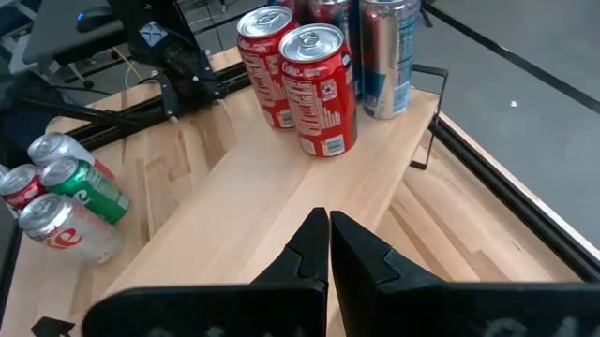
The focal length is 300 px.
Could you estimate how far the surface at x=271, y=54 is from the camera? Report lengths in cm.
approximately 28.4 cm
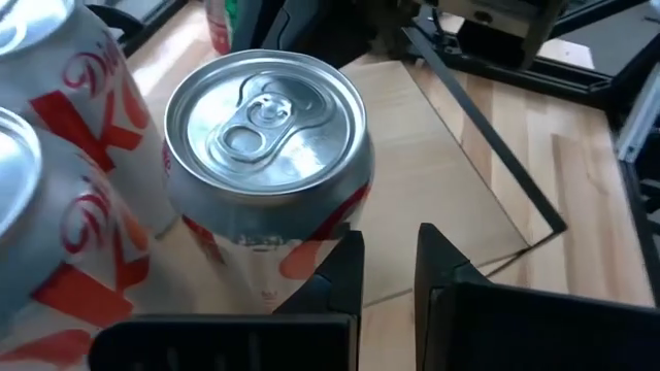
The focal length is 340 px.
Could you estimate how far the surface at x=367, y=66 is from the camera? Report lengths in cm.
approximately 30.5 cm
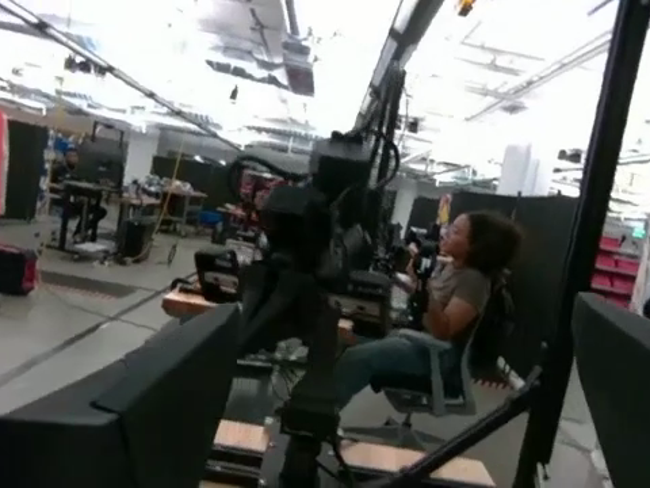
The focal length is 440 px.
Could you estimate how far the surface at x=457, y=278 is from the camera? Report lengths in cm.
approximately 199.0 cm
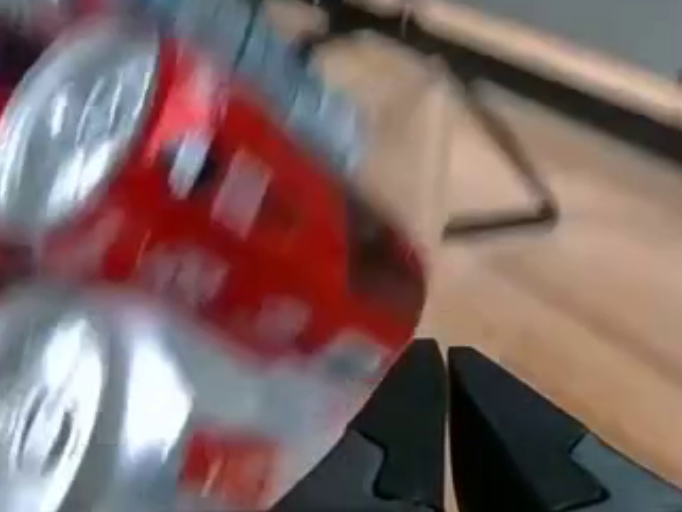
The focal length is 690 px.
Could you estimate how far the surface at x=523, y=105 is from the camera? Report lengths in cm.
approximately 42.3 cm
